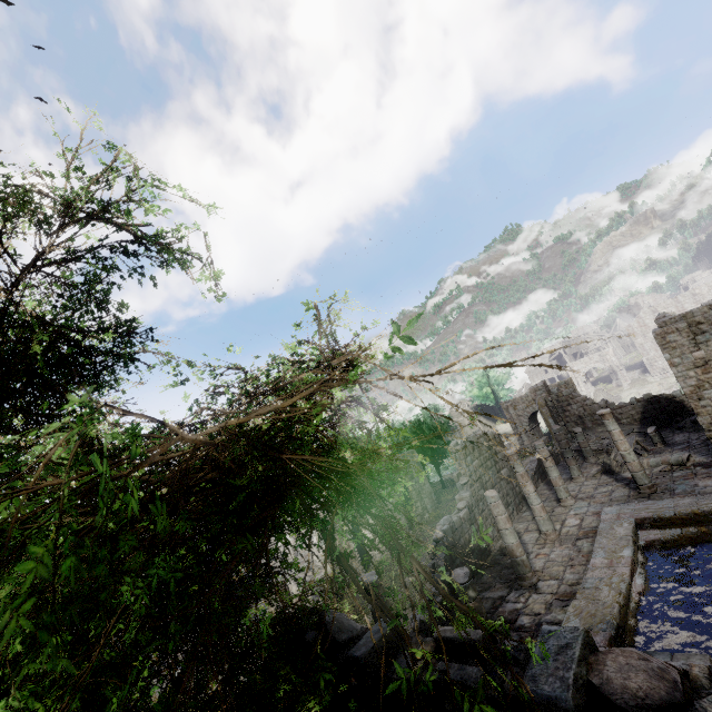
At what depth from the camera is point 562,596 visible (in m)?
11.7

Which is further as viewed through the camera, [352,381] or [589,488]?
[589,488]

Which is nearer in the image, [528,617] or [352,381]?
[352,381]

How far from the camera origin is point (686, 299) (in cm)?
5266

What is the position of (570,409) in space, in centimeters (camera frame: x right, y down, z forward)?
(1732, 436, 2880)

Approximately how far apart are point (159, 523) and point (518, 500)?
22.6 metres

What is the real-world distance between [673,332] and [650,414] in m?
12.0

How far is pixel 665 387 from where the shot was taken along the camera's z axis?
1973 inches

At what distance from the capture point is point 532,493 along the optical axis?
52.3ft

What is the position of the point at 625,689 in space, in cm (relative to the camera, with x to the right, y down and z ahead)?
(215, 266, 284)

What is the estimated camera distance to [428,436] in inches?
75.5

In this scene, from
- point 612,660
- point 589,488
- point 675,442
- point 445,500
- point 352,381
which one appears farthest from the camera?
point 445,500

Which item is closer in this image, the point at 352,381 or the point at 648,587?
the point at 352,381

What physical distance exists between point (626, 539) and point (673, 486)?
525 cm

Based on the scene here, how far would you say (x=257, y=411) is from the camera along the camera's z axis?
1.62m

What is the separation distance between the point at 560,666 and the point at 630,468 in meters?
17.2

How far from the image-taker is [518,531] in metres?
17.4

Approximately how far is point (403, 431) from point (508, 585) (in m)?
16.1

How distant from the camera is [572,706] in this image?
112 inches

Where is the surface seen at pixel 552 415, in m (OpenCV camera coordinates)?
(15.95, 4.84, 28.92)

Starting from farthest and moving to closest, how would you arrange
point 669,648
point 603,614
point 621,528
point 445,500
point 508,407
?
1. point 508,407
2. point 445,500
3. point 621,528
4. point 603,614
5. point 669,648

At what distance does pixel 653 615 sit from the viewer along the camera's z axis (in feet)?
32.6

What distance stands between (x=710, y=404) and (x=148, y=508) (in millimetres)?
22412
